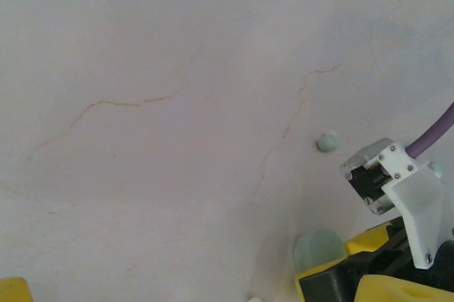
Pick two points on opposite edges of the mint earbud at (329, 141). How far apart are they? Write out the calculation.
Real size ≈ 2.4 cm
Endpoints: (317, 148), (338, 137)
Apparent size = √((338 − 317)² + (148 − 137)²) = 24 px
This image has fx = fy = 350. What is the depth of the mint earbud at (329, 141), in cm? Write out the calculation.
Distance = focal length × real size ÷ apparent size = 350 × 2.4 ÷ 24 = 35.0 cm
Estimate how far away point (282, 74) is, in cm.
37.1
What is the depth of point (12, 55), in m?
0.266
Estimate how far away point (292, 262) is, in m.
0.298
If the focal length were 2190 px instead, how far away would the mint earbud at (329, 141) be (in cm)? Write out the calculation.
Distance = focal length × real size ÷ apparent size = 2190 × 2.4 ÷ 24 = 219.0 cm
